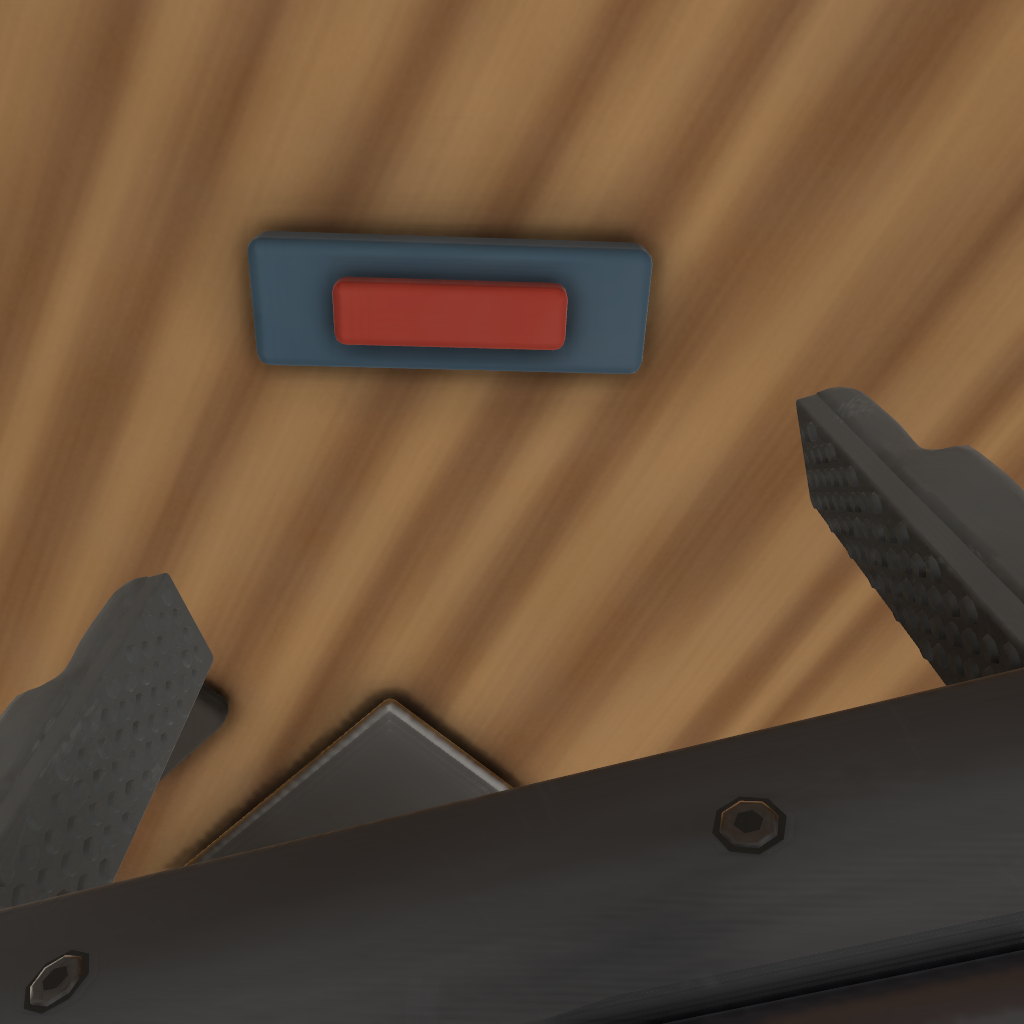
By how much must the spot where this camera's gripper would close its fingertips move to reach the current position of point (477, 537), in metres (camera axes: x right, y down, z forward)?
(-0.010, 0.007, 0.221)

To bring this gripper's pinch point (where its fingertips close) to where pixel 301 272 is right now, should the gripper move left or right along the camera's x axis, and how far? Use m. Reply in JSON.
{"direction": "left", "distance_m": 0.067}

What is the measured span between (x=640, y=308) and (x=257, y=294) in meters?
0.133

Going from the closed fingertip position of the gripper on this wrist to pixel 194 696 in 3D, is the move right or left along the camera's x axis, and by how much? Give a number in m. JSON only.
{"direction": "left", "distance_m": 0.051}

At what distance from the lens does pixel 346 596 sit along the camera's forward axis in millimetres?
389

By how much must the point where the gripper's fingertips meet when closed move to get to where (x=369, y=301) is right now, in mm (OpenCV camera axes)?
(-43, -75, 143)

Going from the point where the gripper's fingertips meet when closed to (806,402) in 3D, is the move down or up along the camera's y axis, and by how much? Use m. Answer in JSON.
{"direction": "up", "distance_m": 0.022}

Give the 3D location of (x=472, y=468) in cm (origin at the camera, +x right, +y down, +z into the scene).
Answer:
(-1.6, -1.8, 36.3)

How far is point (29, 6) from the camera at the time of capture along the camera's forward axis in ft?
0.936

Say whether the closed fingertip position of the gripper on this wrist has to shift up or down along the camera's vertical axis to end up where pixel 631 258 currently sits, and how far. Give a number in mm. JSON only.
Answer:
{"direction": "up", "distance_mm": 91}

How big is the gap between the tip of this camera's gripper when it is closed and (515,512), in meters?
0.217

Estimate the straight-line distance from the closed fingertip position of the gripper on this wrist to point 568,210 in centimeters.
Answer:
19.9

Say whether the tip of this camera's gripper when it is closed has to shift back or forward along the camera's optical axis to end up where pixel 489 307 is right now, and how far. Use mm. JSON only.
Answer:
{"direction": "forward", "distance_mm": 145}

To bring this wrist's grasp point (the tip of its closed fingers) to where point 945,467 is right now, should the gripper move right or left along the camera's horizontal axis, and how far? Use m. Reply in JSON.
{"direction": "right", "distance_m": 0.060}

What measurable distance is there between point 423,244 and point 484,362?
1.80 inches

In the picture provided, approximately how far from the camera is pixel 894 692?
422 mm

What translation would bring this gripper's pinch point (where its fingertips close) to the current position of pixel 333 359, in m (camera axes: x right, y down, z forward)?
(-0.059, -0.059, 0.162)

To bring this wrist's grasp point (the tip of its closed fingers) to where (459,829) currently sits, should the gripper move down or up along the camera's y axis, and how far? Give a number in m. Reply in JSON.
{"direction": "down", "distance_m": 0.019}

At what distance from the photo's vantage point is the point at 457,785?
421 millimetres

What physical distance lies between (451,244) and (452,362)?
0.134 ft
